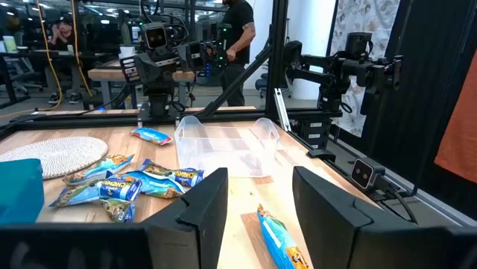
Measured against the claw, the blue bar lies right.
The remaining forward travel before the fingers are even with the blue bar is 13.0cm.
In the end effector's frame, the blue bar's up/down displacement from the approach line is 15.5cm down.
